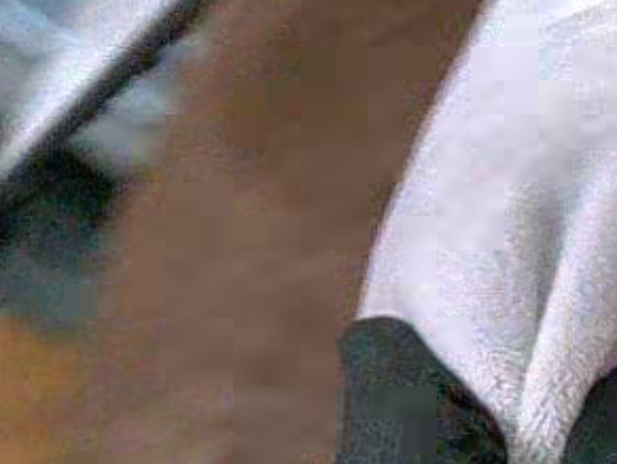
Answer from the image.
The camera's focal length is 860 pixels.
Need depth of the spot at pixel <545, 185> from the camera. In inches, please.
3.3 in.

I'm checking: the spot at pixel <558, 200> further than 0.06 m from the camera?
Yep.

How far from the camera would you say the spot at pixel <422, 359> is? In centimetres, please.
7.7 cm.

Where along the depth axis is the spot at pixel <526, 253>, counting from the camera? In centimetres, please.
7.8 cm.

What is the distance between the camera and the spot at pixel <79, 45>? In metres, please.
0.959 m.

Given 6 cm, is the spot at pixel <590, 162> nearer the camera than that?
Nope.

